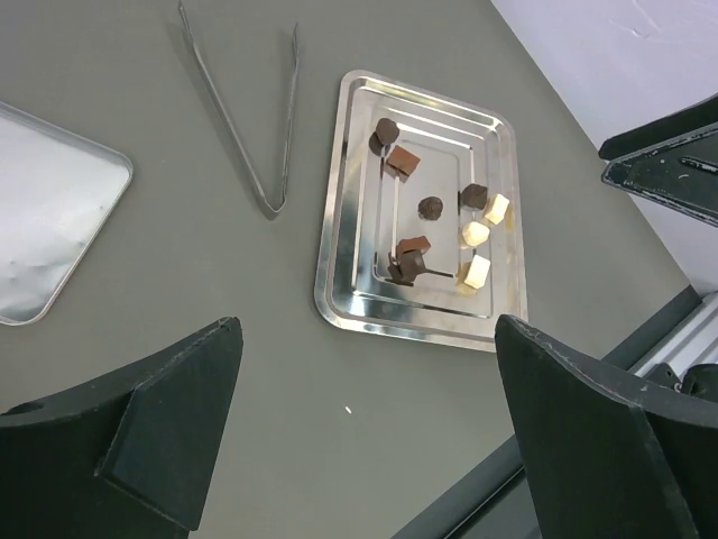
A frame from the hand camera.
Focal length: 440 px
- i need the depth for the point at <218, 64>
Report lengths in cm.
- 51.9 cm
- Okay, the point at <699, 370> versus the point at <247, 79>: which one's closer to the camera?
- The point at <699, 370>
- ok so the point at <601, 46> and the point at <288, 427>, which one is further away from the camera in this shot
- The point at <601, 46>
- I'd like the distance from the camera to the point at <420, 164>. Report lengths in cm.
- 56.5 cm
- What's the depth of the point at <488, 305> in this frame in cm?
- 52.2 cm
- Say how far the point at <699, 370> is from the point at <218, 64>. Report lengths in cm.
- 62.9 cm
